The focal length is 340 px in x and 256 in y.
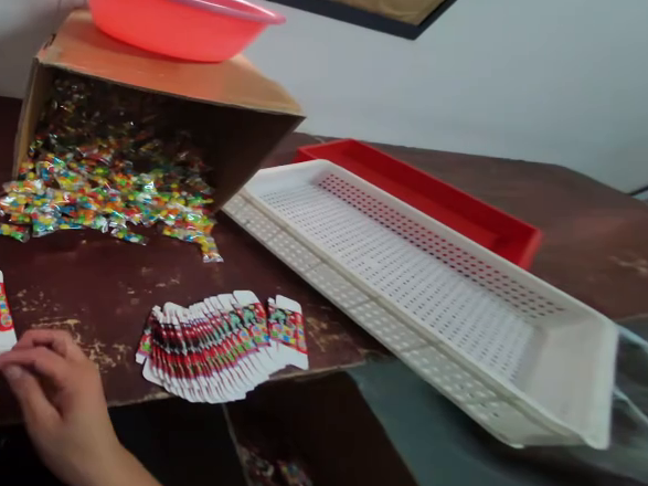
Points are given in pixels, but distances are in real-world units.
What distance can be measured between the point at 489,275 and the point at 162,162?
75.1cm

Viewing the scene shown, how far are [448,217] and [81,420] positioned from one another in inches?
49.17

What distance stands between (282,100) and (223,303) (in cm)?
43.3

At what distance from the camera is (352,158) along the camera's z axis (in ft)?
4.502

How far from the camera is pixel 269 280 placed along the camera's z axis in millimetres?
685

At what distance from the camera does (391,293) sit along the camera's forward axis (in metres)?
0.842

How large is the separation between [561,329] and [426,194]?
497mm

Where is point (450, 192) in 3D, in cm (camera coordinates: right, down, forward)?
(33.2, -21.2, 135.9)

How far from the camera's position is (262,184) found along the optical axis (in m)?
0.899

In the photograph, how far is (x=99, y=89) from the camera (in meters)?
0.636

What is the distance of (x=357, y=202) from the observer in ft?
3.495

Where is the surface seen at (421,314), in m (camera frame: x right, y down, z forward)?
(0.142, 0.158, 0.848)

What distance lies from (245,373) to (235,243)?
0.951ft

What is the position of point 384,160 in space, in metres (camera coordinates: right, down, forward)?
(0.190, -0.356, 1.368)

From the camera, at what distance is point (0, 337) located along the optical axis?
315 mm

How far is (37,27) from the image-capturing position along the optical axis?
1.536 feet

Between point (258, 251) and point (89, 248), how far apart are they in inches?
13.04

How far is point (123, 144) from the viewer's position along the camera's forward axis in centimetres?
62.0
